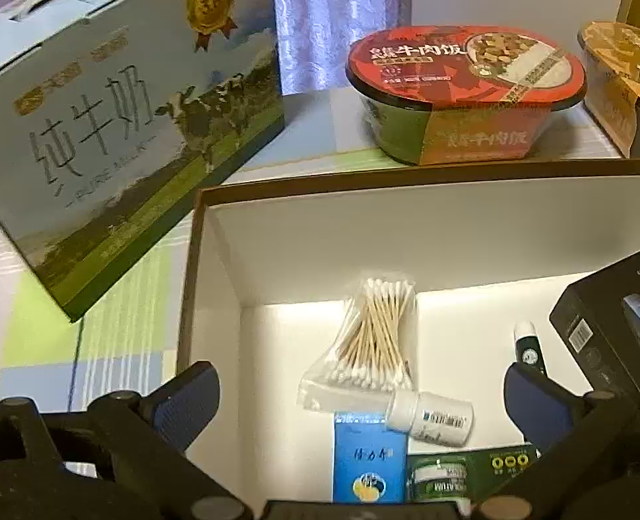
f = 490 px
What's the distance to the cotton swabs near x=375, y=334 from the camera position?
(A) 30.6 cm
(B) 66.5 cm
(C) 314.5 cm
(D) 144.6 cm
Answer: (A)
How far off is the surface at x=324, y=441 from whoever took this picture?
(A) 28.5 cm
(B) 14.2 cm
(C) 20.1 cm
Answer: (A)
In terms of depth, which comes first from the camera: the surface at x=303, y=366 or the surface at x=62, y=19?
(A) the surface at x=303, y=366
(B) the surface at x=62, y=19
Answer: (B)
